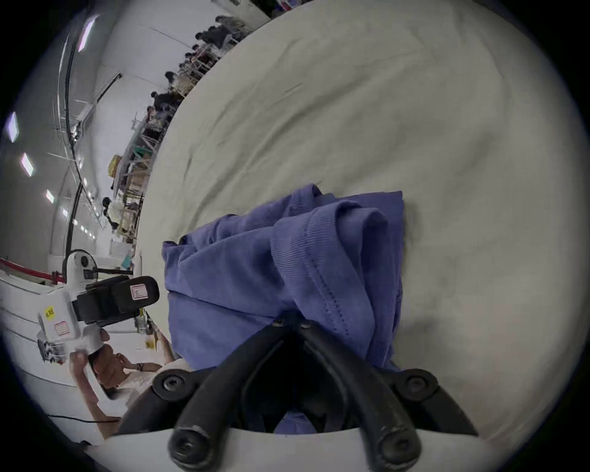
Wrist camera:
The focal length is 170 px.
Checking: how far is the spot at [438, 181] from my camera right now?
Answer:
8.2 cm from the camera.
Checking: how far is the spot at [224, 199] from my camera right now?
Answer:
19.3 cm from the camera.
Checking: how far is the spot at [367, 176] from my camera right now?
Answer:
11.0 cm from the camera.
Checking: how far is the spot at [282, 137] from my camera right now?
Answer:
15.4 cm from the camera.
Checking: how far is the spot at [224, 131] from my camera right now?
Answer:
23.7 cm from the camera.
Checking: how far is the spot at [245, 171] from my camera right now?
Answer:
17.8 cm from the camera.
